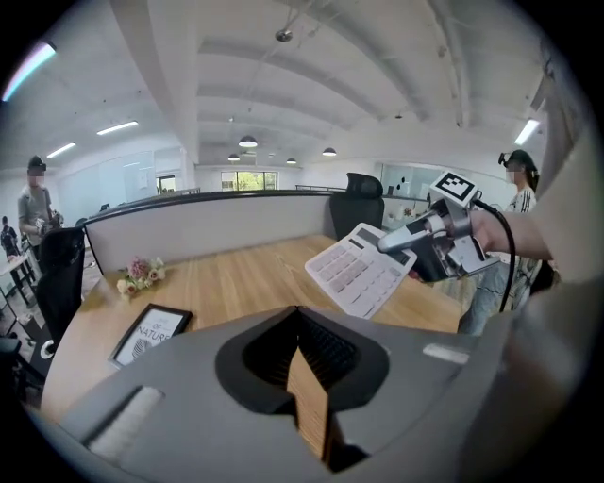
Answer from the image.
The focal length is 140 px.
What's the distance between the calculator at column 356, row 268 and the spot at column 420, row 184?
6.15 m.
